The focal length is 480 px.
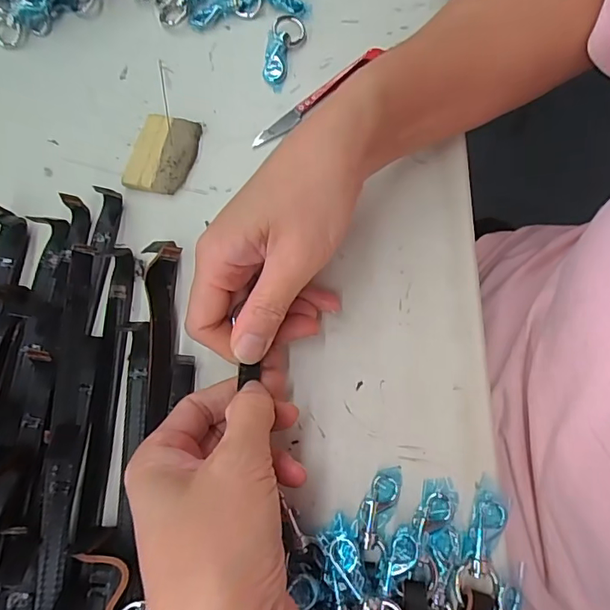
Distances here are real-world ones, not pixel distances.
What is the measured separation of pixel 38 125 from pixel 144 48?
9.2 centimetres

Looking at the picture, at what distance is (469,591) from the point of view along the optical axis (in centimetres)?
22.8

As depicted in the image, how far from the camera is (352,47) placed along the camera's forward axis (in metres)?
0.327

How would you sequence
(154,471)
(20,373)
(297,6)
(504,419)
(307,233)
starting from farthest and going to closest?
1. (297,6)
2. (504,419)
3. (20,373)
4. (307,233)
5. (154,471)

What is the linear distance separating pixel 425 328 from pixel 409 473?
0.258 feet

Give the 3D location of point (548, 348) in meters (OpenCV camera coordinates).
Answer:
(0.133, 0.024, 0.262)

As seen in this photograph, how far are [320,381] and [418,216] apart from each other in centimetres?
11.6

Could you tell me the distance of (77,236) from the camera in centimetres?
29.8

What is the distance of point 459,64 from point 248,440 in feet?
0.714

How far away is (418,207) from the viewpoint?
11.45 inches

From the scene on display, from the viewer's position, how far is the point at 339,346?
27.2cm

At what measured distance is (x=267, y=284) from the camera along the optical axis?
8.94 inches

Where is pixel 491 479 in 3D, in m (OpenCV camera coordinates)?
(0.096, 0.090, 0.247)

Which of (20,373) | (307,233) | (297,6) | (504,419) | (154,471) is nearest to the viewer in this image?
(154,471)

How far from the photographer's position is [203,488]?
0.176 metres

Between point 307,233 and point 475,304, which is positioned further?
point 475,304

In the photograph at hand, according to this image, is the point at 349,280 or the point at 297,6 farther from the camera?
the point at 297,6

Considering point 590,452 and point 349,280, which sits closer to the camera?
point 590,452

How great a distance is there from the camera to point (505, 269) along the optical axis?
37.7 centimetres

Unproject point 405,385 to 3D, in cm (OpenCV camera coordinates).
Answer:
(5.5, 4.5, 26.5)

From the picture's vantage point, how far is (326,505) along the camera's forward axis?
24.8cm

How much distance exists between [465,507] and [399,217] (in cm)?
16.4

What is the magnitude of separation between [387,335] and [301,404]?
0.062 meters
